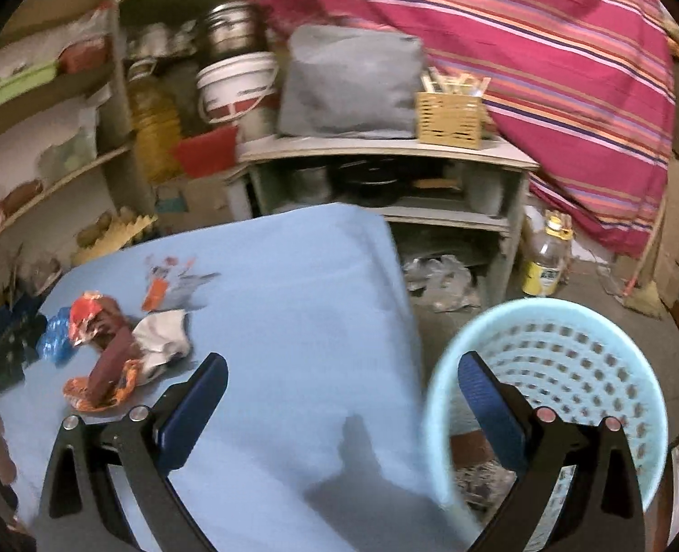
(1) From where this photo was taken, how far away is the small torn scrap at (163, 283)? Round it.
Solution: 27 cm
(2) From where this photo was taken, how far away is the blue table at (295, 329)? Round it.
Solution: 26 cm
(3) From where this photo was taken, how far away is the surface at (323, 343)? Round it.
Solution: 24 cm
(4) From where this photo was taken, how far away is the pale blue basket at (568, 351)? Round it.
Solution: 23 cm
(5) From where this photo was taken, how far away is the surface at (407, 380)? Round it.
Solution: 20 cm
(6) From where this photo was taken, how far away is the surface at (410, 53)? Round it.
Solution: 52 cm
